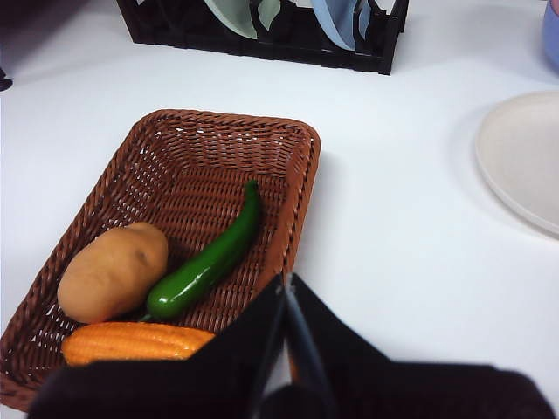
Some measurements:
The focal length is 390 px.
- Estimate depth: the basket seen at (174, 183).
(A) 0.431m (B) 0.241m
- A
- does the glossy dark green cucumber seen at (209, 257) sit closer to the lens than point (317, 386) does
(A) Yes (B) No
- B
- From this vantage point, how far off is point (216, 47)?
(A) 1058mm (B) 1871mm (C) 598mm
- C
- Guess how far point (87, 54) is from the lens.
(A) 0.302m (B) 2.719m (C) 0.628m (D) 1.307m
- C
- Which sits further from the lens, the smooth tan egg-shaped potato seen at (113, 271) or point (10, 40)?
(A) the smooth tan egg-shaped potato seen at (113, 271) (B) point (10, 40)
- B
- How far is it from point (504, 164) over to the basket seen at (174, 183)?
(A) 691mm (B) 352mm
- B
